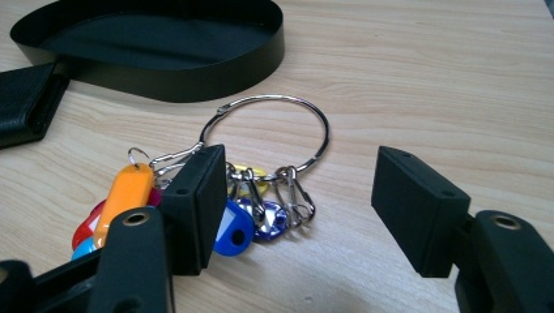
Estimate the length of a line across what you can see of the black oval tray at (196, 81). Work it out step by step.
True size ~ 24.2 cm
Opposite edges: (22, 51), (284, 51)
Size in pixels = 284 - 22 = 262 px
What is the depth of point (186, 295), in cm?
12.8
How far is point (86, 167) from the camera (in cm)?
18.7
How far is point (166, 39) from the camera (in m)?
0.309
